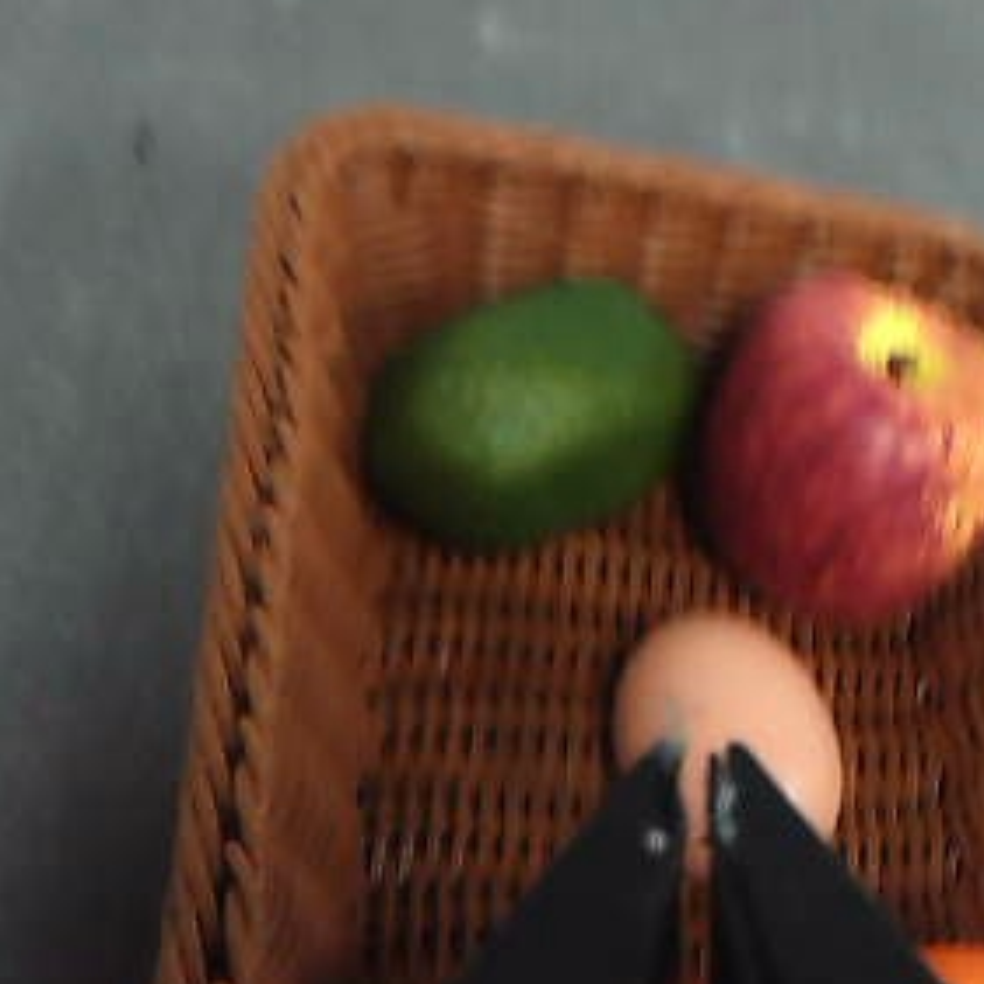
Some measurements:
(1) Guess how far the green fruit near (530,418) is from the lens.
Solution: 326 mm
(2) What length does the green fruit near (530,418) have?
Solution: 74 mm
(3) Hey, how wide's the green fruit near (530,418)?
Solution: 50 mm
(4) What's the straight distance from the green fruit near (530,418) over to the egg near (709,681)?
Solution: 65 mm
